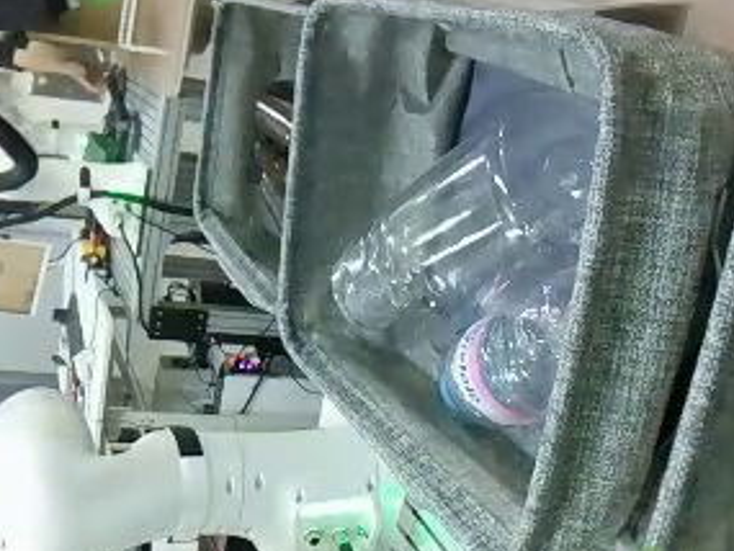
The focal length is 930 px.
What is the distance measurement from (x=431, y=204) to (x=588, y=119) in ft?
0.324

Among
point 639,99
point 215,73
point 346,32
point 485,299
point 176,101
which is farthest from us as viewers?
point 176,101

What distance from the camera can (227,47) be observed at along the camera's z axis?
2.794 feet

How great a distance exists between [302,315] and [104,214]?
1.902 m

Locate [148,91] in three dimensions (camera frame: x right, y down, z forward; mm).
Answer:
(-576, -492, 2401)

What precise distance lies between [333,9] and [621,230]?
27.2cm

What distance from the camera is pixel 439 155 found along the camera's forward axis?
582mm

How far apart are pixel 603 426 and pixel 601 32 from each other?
0.144 meters

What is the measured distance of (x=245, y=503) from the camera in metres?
0.916

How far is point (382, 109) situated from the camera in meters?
0.581

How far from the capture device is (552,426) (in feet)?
1.108

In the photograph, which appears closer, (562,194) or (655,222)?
(655,222)

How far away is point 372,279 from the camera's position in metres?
0.561

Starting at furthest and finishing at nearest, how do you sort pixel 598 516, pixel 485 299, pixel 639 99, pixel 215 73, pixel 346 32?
1. pixel 215 73
2. pixel 346 32
3. pixel 485 299
4. pixel 598 516
5. pixel 639 99

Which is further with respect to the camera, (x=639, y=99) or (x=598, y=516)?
(x=598, y=516)

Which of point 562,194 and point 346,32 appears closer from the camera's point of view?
point 562,194

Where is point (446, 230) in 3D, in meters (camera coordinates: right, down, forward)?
(0.042, -0.024, 0.495)

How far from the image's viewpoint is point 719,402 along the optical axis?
0.265 metres

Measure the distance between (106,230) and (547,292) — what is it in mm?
2170

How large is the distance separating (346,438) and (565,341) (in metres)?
0.664

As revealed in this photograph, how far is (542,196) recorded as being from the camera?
0.410 metres

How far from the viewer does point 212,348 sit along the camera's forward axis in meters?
2.571

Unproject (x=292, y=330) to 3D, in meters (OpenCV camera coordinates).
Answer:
(-0.047, 0.035, 0.591)
